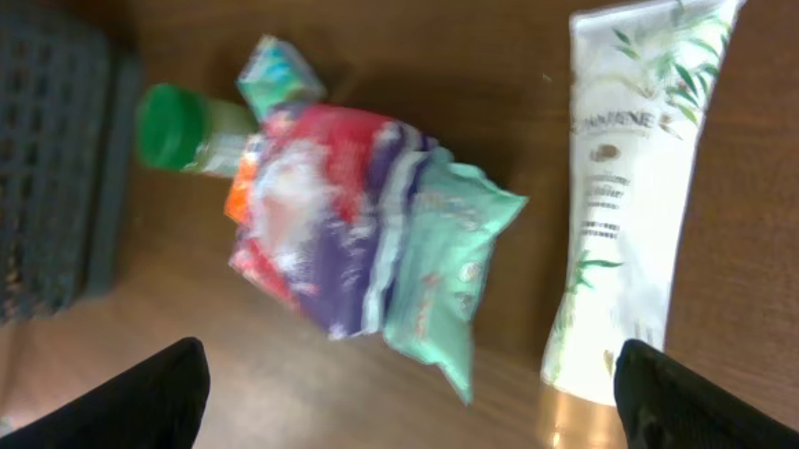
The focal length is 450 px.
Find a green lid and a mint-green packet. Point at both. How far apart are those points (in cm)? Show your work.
Green lid: pixel (170, 110), depth ≈ 34.1 cm
Mint-green packet: pixel (463, 210), depth ≈ 23.3 cm
Difference in the image plane ≈ 22.3 cm
Depth difference = 34.1 - 23.3 = 10.8 cm
Distance = sqrt(difference in the image plane^2 + depth difference^2) = sqrt(22.3^2 + 10.8^2) = 24.8 cm
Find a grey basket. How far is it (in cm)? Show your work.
Pixel: (54, 79)
Edge pixels: (55, 10), (55, 310)
Apparent size = 310 - 10 = 300 px
Actual size ≈ 34.6 cm
Distance from the camera = focal length * actual size / apparent size = 450 * 34.6 / 300 = 51.9 cm
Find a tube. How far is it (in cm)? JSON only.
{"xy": [650, 43], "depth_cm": 20.1}
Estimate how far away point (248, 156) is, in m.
0.345
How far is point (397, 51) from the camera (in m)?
0.326
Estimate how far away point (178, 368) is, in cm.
8.4
